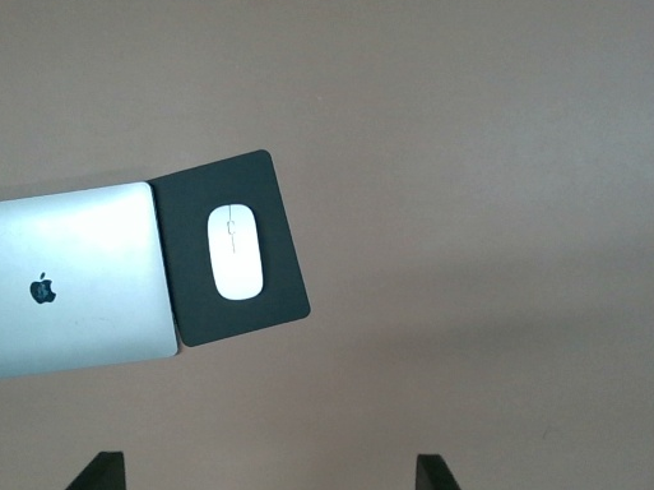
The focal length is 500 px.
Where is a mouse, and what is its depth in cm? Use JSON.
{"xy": [230, 226], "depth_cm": 58.1}
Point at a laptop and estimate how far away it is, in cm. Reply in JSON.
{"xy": [43, 283], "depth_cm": 58.8}
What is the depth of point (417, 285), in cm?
61.0
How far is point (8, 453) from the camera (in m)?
0.628
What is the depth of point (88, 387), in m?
0.619
